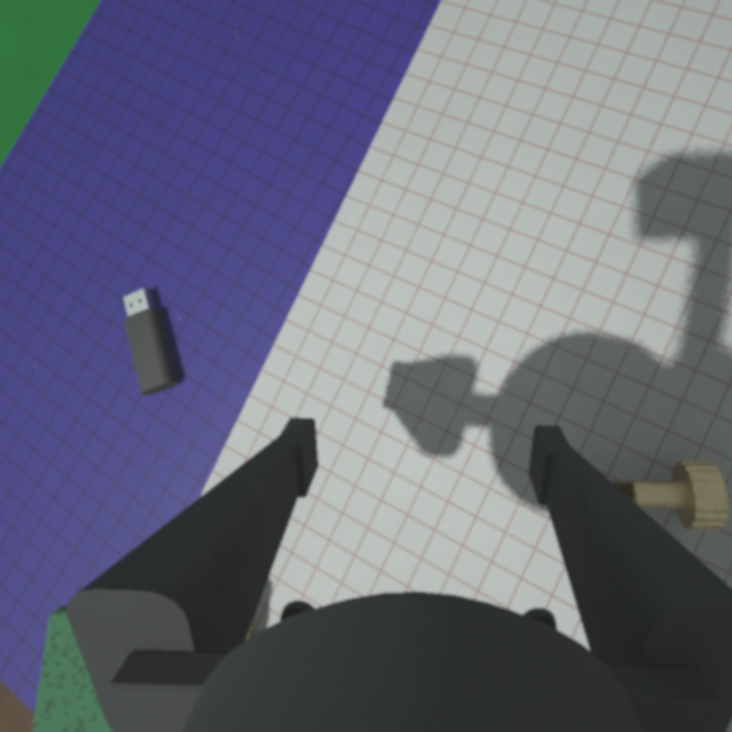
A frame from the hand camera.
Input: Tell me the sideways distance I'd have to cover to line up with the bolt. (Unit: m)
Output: 0.093 metres right
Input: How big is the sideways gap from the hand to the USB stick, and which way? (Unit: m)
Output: 0.133 metres left
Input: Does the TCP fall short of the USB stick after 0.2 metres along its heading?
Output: no
